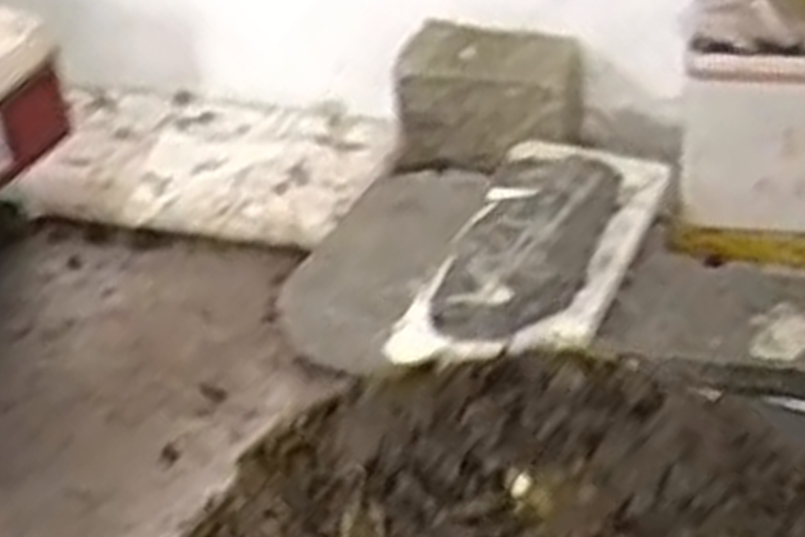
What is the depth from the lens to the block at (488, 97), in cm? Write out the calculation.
Opposite edges: (393, 97), (584, 97)
True size across the line of sight ~ 11.5 cm
Size in the image = 584 - 393 = 191 px
Focal length ~ 1480 px
Depth = focal length * true size / size in the image = 1480 * 11.5 / 191 = 89.1 cm
